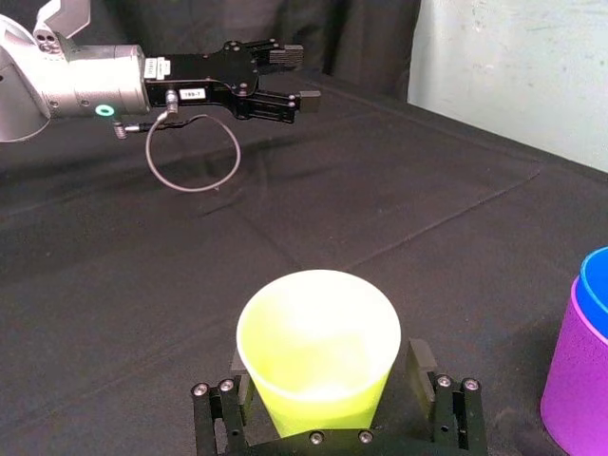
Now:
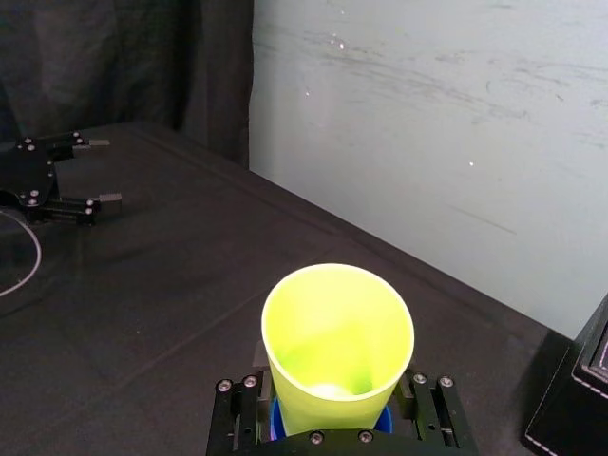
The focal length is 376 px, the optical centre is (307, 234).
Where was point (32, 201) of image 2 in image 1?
[242, 92]
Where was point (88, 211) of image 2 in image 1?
[291, 104]
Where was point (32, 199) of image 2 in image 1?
[242, 90]
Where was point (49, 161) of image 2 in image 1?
[253, 60]
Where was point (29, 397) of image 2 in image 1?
[238, 280]
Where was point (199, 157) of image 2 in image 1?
[362, 95]
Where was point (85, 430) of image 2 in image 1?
hidden
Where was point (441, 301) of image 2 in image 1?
out of view
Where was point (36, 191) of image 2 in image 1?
[245, 84]
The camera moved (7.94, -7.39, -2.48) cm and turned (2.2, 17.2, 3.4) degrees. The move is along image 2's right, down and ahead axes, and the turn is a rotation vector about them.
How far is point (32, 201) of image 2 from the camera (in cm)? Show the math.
In image 1: (242, 92)
Lens distortion: small
With the camera's turn undone = (242, 92) rotated by (-2.2, -17.2, -3.4) degrees = (108, 102)
Disparity in y = 102 - 201 = -99 px
Pixels from centre = 102 - 234 = -132 px
Depth = (focal length * move down - pixels from centre * move ahead) / disparity = (376 * (-7.39) - (-132) * (-2.48)) / (-99) = (-2778.64 - 327.36) / (-99) = -3106 / (-99) = 31.4 cm
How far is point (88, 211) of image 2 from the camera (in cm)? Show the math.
In image 1: (291, 104)
Lens distortion: small
With the camera's turn undone = (291, 104) rotated by (-2.2, -17.2, -3.4) degrees = (166, 117)
Disparity in y = 117 - 211 = -94 px
Pixels from centre = 117 - 234 = -117 px
Depth = (focal length * move down - pixels from centre * move ahead) / disparity = (376 * (-7.39) - (-117) * (-2.48)) / (-94) = (-2778.64 - 290.16) / (-94) = -3068.8 / (-94) = 32.6 cm
